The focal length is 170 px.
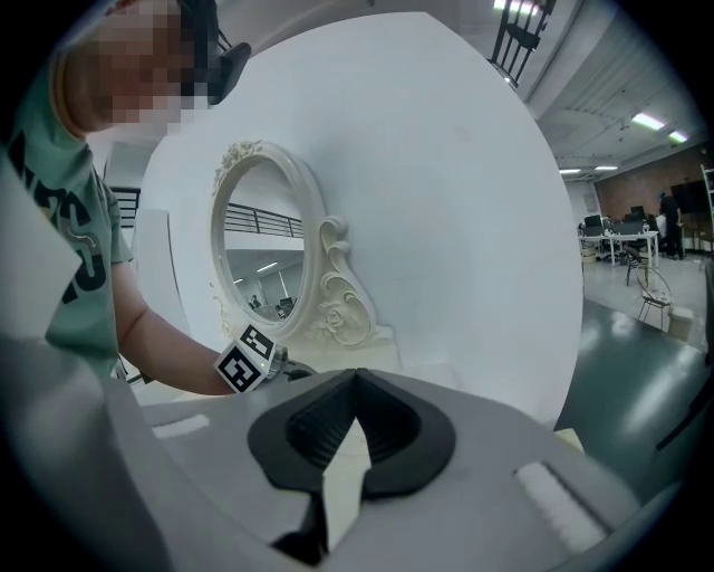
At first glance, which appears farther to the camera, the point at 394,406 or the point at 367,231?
the point at 367,231

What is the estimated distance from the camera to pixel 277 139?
38.2 centimetres

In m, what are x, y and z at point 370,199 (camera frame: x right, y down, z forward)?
(0.029, -0.190, 0.350)

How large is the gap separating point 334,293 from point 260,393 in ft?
1.117

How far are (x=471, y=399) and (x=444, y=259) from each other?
0.321 meters

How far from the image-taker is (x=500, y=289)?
310mm

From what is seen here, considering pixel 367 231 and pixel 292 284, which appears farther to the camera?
pixel 292 284

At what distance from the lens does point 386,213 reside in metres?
0.347

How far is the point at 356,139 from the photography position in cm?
33.3

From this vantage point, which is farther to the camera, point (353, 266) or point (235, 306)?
point (235, 306)

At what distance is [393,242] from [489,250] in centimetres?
21.1

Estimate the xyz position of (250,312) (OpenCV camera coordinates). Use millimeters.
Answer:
(-408, 103, 574)

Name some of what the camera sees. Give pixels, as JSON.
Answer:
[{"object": "oval mirror", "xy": [262, 251]}]

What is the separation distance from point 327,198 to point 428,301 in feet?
1.100

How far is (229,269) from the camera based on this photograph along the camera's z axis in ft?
1.938

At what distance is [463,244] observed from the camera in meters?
0.317

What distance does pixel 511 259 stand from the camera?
0.293m

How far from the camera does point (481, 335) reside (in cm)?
33.7
